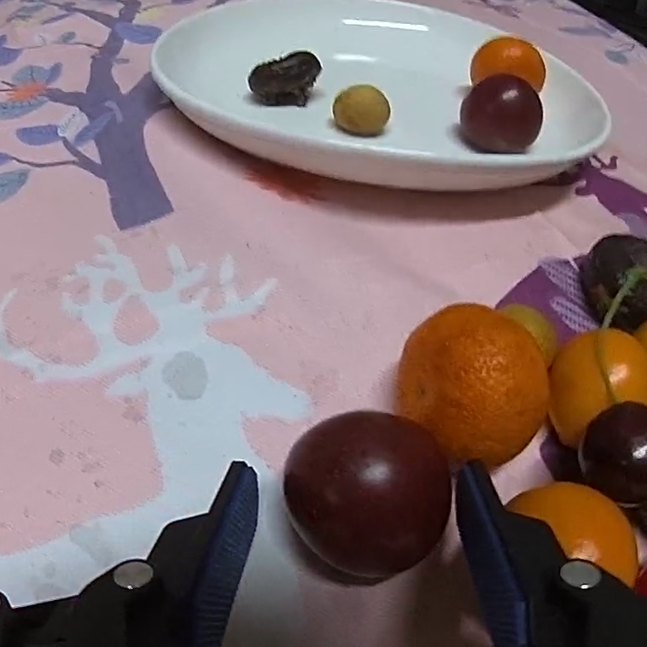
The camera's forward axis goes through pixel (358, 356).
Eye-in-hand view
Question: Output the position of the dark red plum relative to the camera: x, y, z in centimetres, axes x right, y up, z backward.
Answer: 0.3, -3.3, -10.5

